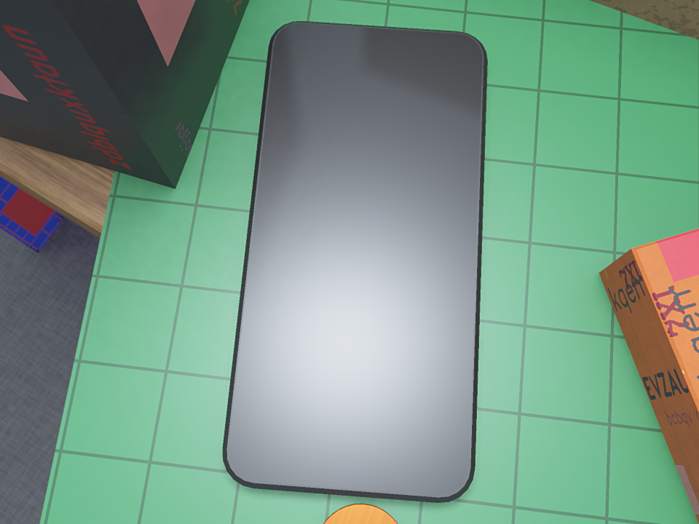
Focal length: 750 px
The scene depth at the phone at (362,266) is 21.9 cm.
In the depth comparison of point (22,379) and point (25,124), the closer one is point (25,124).
Looking through the camera, point (480,380) is about 21.8 cm away.
The distance from the camera to point (274,362) is 21.2 cm.
From the viewpoint of this photo, point (298,128) is 23.0 cm away.
